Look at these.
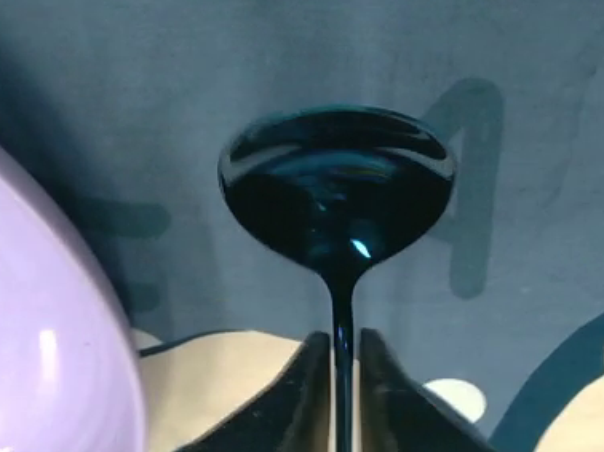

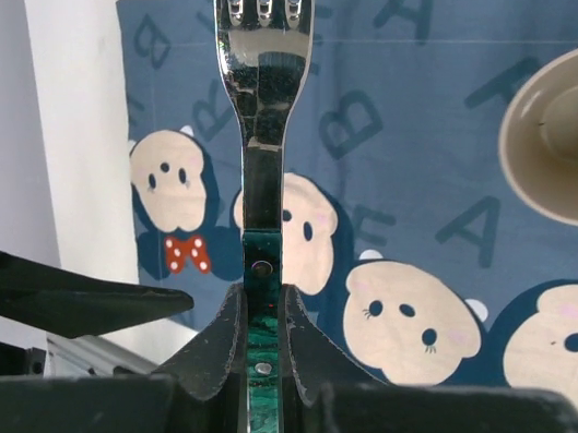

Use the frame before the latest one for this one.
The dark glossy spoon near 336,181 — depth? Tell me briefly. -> Close to 5 inches.
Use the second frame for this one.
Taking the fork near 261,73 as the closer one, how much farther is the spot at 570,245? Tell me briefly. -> Approximately 9 inches.
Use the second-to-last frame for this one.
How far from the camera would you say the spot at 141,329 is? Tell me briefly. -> Looks like 7 inches.
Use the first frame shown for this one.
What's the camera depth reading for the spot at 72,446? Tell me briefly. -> That's 8 inches.
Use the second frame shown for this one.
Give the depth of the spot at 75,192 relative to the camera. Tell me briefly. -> I'd estimate 26 inches.
